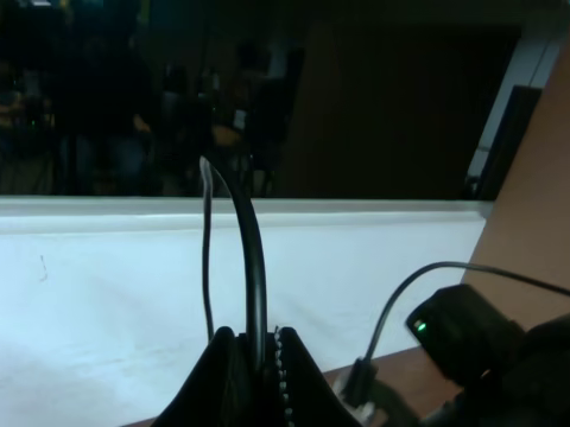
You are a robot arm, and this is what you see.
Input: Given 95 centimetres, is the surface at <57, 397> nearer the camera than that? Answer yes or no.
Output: Yes.
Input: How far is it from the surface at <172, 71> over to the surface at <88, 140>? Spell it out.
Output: Sixteen centimetres.
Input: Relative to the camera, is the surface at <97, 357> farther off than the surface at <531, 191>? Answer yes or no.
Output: No.
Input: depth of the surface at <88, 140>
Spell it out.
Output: Fifty-three centimetres.
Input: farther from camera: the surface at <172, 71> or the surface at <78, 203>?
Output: The surface at <172, 71>.
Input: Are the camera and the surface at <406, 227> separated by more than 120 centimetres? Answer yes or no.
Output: No.
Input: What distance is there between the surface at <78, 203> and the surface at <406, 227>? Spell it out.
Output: Fifty-nine centimetres.
